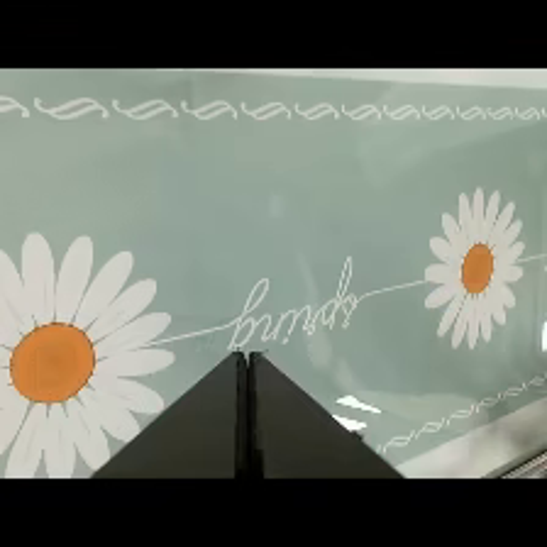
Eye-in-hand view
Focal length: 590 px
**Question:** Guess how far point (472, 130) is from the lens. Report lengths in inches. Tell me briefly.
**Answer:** The z-distance from the camera to point (472, 130) is 16.2 inches.

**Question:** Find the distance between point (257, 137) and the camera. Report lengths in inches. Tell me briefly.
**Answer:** Along the camera's viewing axis, point (257, 137) is 12.2 inches out.

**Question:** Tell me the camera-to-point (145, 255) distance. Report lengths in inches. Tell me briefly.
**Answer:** From the viewpoint of this photo, point (145, 255) is 11.1 inches away.

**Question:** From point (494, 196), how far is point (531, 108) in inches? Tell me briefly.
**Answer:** distance from point (494, 196) to point (531, 108) is roughly 3.0 inches

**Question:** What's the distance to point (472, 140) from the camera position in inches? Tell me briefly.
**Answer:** Point (472, 140) has a depth from the camera of 16.3 inches.

